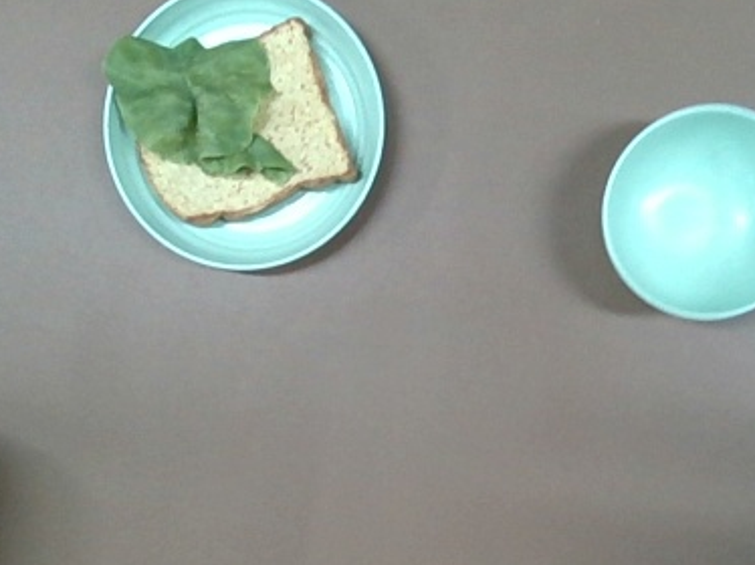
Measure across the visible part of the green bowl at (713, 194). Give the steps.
True size ≈ 13.8 cm
Edge pixels: (709, 105), (709, 319)
Size in the image = 319 - 105 = 214 px
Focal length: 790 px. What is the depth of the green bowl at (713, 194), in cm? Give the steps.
Depth = focal length × true size / size in the image = 790 × 13.8 / 214 = 50.9 cm
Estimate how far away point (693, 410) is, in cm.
56.1
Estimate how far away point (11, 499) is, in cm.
60.5
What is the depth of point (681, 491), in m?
0.566
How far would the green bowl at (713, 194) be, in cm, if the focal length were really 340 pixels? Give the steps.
Depth = focal length × true size / size in the image = 340 × 13.8 / 214 = 21.9 cm
